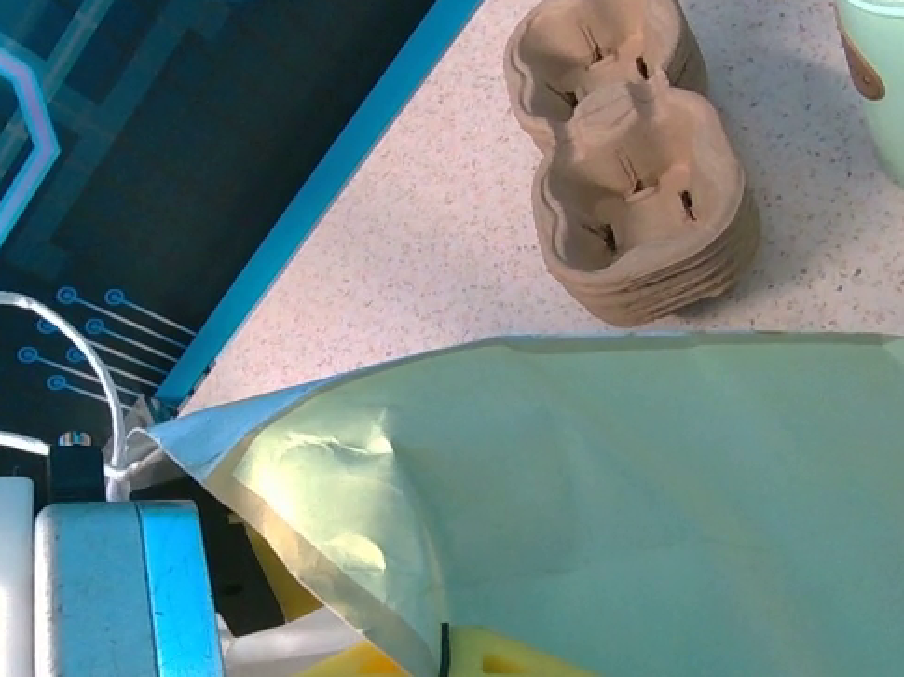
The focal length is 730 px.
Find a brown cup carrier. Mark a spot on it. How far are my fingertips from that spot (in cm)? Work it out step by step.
Where the fingertips would meet: at (444, 664), depth: about 9.3 cm
Brown cup carrier: at (647, 226), depth: about 40.9 cm
Ahead = object depth - fingertip depth = 40.9 - 9.3 = 31.6 cm
Right of the fingertips: about 11.9 cm
Down from the fingertips: about -12.8 cm
Total distance = sqrt(ahead^2 + right^2 + down^2) = sqrt(31.6^2 + 11.9^2 + (-12.8)^2) = 36.1 cm
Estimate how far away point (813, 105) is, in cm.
42.9
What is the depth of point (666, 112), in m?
0.388
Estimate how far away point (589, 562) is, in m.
0.124
